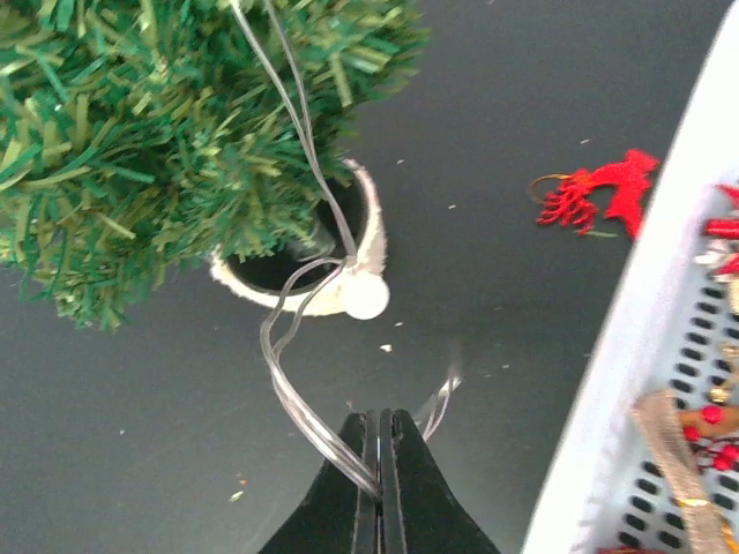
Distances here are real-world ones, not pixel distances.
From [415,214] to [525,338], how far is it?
4.55 inches

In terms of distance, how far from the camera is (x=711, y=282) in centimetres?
25.2

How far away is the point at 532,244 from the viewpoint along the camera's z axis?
0.296 metres

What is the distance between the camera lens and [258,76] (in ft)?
0.501

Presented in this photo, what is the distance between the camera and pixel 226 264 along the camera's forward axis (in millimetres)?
278

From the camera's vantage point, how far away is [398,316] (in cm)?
30.4

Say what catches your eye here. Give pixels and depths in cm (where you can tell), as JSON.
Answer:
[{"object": "clear-wire light string", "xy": [289, 387]}, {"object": "red ornament", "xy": [629, 194], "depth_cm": 28.6}]

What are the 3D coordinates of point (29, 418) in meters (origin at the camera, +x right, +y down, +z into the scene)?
(-0.273, 0.114, 0.363)

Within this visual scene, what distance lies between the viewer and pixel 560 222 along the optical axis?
11.65 inches

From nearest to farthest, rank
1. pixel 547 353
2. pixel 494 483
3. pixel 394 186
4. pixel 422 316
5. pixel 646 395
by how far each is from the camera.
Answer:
1. pixel 494 483
2. pixel 646 395
3. pixel 547 353
4. pixel 422 316
5. pixel 394 186

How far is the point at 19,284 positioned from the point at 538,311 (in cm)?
45.2

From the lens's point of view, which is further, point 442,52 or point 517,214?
point 442,52

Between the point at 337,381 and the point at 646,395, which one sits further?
the point at 337,381

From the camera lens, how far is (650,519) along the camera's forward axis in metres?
0.225

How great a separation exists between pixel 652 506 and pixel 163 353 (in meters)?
0.330

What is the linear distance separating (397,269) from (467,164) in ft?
0.306

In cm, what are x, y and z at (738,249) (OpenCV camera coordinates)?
(20.9, -1.6, 25.0)

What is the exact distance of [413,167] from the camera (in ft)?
1.115
